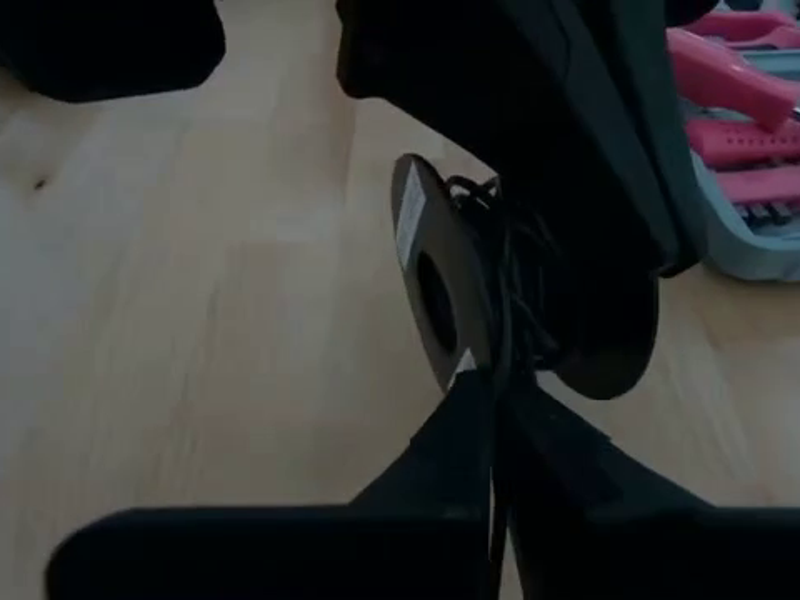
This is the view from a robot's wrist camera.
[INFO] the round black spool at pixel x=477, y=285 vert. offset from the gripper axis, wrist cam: up by 2.1 centimeters
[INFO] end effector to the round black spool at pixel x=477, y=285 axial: 0.8 centimeters
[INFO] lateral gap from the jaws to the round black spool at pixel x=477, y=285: left by 0.3 centimeters
